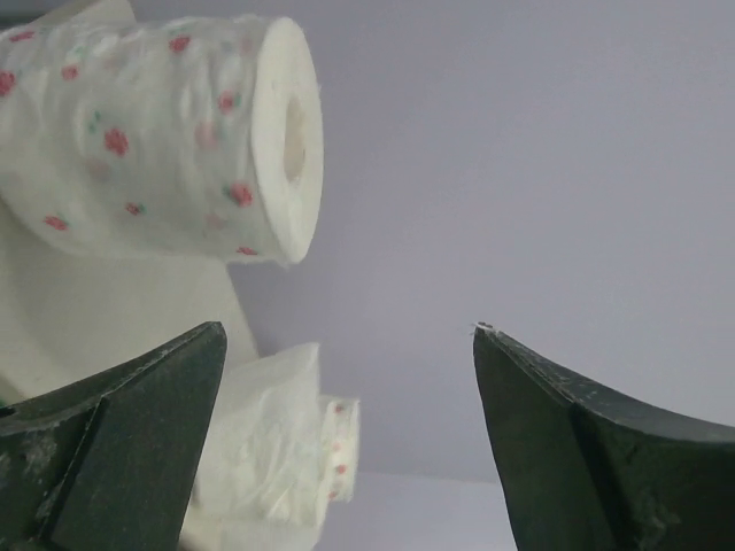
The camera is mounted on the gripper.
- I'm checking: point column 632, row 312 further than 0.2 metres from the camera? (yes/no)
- Yes.
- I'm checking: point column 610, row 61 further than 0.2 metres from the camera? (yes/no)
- Yes.
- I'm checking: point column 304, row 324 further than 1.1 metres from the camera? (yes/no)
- No.
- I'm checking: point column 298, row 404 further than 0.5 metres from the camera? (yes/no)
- No.
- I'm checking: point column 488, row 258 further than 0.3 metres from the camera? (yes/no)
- Yes.
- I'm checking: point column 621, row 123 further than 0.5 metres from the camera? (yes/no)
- No.
